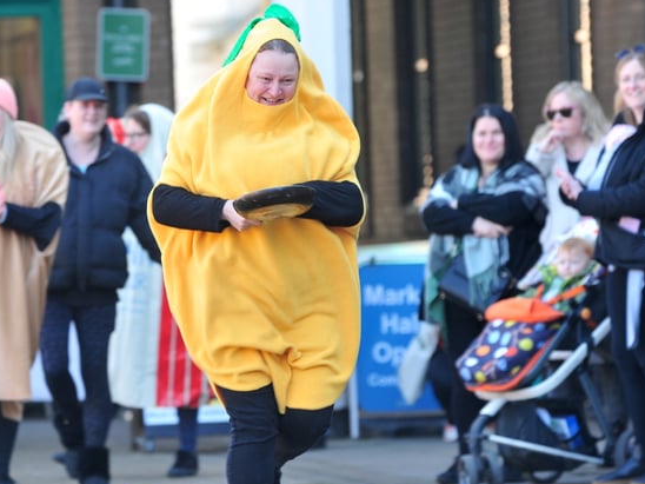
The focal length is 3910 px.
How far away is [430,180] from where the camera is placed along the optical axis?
36189 millimetres

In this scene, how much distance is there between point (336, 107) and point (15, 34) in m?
21.3

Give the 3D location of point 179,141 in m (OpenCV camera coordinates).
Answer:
(-0.48, -0.34, 13.12)

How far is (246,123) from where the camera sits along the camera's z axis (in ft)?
42.7

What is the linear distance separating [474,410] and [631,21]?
7.98 metres

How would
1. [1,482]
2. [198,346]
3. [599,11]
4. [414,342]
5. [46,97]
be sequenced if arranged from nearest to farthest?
[198,346] < [1,482] < [414,342] < [599,11] < [46,97]

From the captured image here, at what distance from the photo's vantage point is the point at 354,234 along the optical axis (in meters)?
13.5

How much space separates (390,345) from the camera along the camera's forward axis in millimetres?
23390

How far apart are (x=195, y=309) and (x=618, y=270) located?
490 cm

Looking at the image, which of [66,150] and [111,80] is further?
[111,80]

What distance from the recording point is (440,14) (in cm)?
3460

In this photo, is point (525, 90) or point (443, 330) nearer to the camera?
point (443, 330)

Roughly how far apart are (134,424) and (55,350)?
16.6ft

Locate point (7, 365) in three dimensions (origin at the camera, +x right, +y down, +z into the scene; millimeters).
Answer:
(-1403, 551, 17436)

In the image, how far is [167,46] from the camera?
34.3 metres

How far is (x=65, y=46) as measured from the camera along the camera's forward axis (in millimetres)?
34034

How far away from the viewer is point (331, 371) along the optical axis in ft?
42.8

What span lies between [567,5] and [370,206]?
976 cm

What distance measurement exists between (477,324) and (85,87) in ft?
7.38

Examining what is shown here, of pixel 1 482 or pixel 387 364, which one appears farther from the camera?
pixel 387 364

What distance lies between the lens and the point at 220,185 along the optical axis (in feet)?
42.2

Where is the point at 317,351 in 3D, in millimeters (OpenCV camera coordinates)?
(-18, 364, 12999)

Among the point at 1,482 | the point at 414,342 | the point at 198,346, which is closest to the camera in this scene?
the point at 198,346
